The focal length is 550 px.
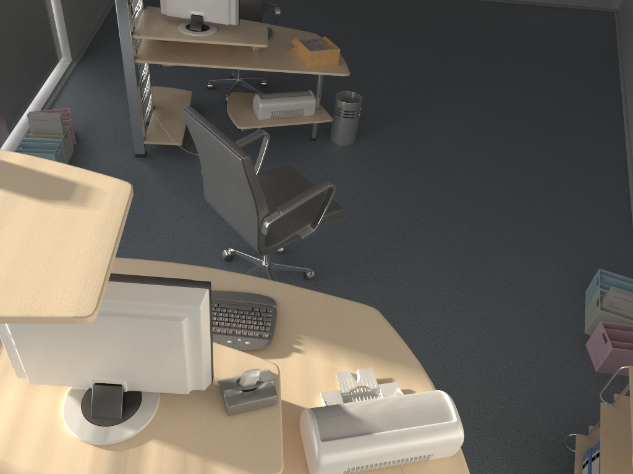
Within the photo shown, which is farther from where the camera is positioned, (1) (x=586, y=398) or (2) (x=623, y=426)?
(1) (x=586, y=398)

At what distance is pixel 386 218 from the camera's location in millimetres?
3695

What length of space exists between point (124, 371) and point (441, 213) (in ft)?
9.26

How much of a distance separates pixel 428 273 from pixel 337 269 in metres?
0.56

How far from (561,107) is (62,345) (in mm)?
5260

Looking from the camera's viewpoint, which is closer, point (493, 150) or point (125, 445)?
point (125, 445)

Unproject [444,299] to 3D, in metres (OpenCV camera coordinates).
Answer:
(0.74, 0.36, 3.17)

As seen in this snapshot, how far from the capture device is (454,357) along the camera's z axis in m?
2.85

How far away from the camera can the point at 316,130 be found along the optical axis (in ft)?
14.2

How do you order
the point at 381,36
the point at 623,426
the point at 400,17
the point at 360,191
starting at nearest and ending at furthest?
1. the point at 623,426
2. the point at 360,191
3. the point at 381,36
4. the point at 400,17

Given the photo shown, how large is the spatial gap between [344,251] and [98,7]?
4205mm

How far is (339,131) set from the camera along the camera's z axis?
4.30m

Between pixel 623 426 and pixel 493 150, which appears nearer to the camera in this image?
pixel 623 426

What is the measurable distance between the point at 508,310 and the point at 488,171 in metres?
1.51

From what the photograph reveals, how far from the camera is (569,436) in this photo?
246cm

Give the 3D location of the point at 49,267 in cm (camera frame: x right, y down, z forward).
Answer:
(-50, 6, 103)

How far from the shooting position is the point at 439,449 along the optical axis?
1534mm

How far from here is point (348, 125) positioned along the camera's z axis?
4.26 metres

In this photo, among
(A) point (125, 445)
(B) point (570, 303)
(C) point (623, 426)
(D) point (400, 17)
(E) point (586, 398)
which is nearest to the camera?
(A) point (125, 445)

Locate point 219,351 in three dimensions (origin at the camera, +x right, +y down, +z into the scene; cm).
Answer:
(-29, 34, 164)

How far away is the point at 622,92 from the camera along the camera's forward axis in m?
5.78

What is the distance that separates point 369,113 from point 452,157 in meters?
0.89

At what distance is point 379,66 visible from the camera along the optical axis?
5.67 metres
